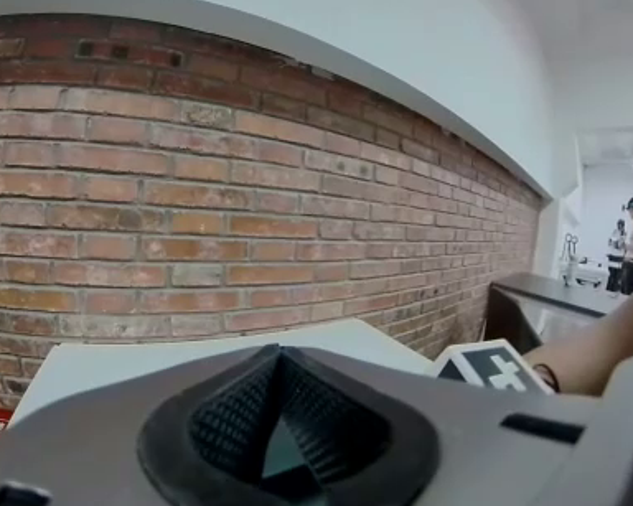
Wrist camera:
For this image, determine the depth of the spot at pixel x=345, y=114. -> Roughly 63.0 cm
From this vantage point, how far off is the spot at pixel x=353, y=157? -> Roughly 67.1 cm
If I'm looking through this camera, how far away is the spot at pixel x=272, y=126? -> Roughly 52.7 cm
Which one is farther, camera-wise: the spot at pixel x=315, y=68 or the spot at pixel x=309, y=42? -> The spot at pixel x=315, y=68
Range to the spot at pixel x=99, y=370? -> Roughly 34.4 cm
